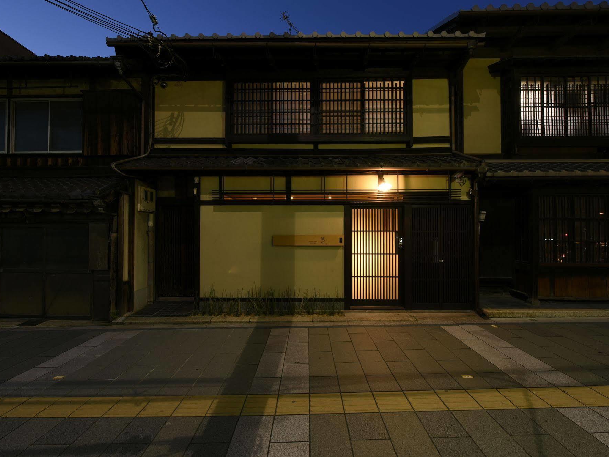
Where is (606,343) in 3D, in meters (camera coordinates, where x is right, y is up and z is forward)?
(5.87, -2.23, 6.06)

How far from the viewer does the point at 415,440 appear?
11.1 ft

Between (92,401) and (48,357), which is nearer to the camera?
(92,401)

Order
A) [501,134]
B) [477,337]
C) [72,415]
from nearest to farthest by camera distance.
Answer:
1. [72,415]
2. [477,337]
3. [501,134]

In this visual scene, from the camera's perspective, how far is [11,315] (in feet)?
26.1

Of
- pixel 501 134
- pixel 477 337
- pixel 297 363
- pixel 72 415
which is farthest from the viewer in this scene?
pixel 501 134

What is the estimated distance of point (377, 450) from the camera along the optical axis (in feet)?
10.7

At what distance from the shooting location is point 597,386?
4.47 m

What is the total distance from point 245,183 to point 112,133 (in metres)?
4.03

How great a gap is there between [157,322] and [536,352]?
26.3ft

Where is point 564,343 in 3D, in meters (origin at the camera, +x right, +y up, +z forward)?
(5.11, -2.24, 6.12)

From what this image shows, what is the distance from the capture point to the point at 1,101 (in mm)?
8985

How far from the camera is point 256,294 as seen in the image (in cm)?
817

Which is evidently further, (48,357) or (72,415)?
(48,357)

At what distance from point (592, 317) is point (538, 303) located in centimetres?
108

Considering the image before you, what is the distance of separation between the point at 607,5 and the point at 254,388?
12696 mm

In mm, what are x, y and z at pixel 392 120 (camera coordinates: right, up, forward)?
(2474, 3016, 8729)

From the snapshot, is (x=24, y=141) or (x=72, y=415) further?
(x=24, y=141)

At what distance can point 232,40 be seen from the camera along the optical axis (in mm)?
7854

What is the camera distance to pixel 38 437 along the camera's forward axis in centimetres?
348

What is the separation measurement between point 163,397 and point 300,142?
6692 mm

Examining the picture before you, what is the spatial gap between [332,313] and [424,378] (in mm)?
3335

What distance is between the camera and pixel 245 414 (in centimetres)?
389
